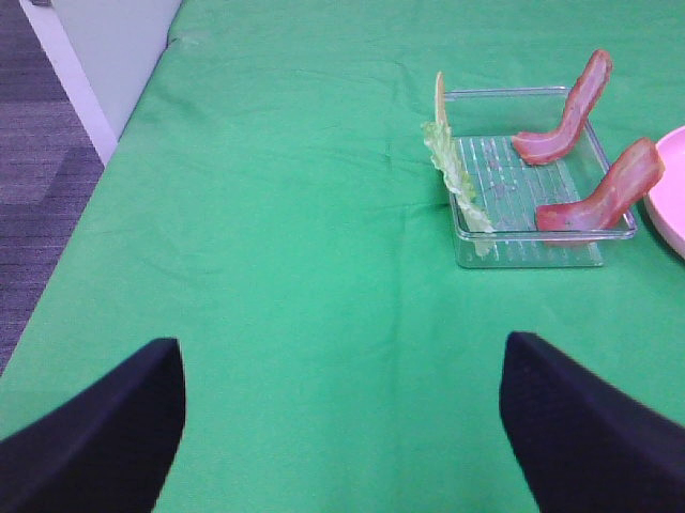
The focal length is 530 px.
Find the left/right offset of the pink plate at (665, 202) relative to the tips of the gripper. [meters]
0.283 m right

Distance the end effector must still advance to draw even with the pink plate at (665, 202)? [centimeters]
33.1 cm

